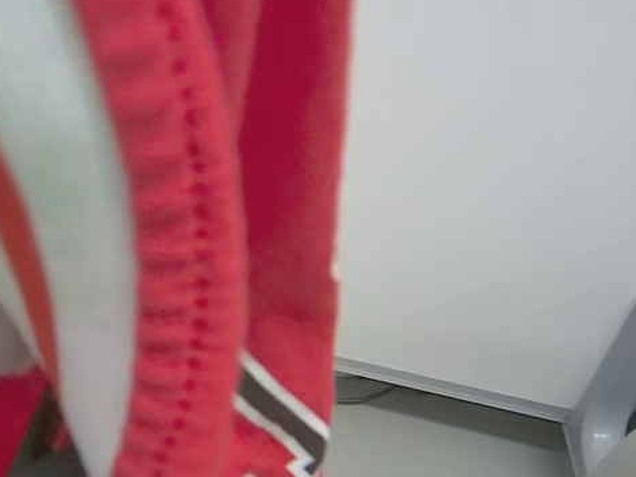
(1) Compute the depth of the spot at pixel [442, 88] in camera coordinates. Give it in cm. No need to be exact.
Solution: 62 cm
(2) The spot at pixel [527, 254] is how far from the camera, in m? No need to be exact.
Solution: 0.69 m
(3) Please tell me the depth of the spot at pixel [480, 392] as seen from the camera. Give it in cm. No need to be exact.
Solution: 78 cm
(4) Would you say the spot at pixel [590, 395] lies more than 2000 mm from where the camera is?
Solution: no
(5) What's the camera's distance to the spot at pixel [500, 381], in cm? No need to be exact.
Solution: 77 cm
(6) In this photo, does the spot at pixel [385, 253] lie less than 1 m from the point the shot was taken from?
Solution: yes
